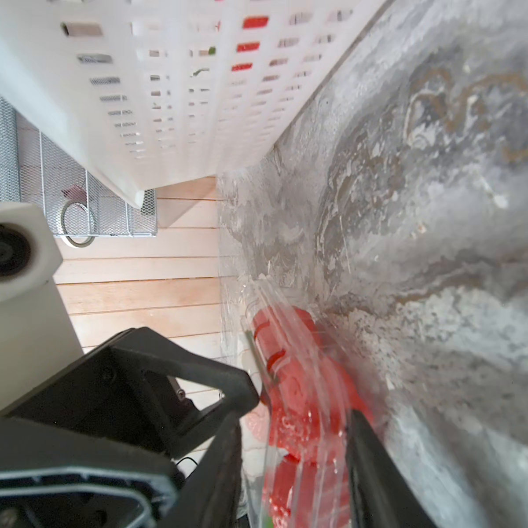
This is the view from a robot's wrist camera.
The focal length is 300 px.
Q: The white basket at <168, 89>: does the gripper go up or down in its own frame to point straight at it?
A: Up
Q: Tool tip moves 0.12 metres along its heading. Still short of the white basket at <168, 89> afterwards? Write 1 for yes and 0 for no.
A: 0
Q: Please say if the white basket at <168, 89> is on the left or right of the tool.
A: Left
